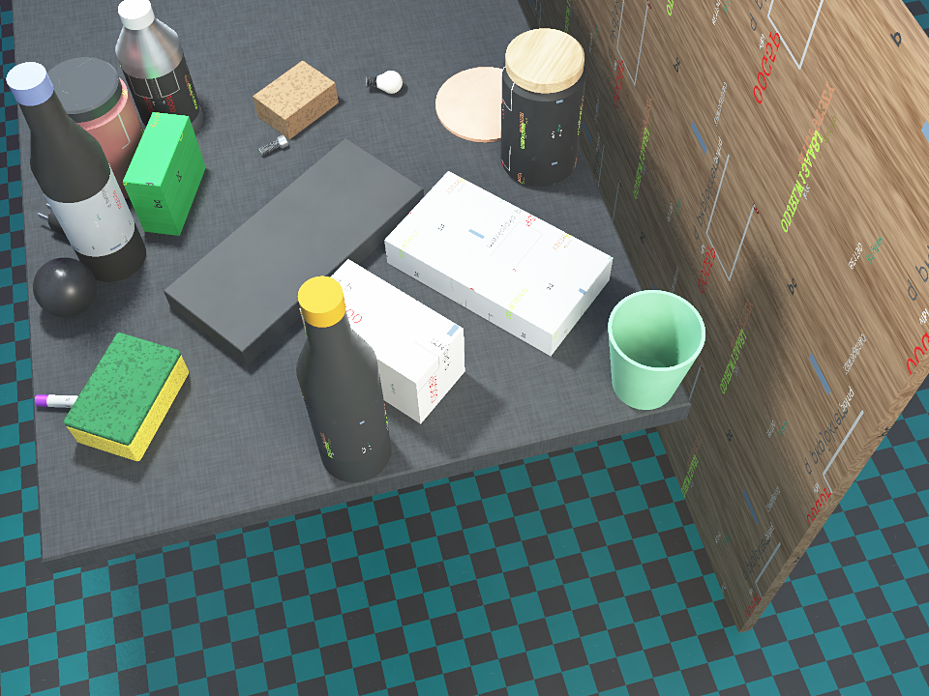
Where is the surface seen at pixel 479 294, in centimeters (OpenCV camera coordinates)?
(1.3, -4.7, 94.6)

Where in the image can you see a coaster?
(472,104)

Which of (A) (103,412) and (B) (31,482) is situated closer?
(A) (103,412)

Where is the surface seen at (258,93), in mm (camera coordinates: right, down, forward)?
(-209, -259, 1087)

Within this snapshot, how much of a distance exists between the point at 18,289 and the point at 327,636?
0.90 meters

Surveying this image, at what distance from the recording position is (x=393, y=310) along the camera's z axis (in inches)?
35.20

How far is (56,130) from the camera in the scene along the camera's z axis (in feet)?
2.81

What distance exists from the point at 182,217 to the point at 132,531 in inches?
12.51

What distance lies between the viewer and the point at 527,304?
0.94 metres

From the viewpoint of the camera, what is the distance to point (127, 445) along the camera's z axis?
0.88 metres

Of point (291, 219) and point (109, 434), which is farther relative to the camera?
point (291, 219)

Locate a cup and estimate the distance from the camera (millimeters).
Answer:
[652, 343], 930 millimeters

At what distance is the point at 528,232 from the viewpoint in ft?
3.21

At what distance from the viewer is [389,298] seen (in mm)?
901

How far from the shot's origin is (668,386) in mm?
877

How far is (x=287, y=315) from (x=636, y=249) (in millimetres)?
864

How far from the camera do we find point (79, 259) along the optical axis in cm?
98.9

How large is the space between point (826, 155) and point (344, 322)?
55.1 centimetres

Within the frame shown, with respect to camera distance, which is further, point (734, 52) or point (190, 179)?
point (734, 52)
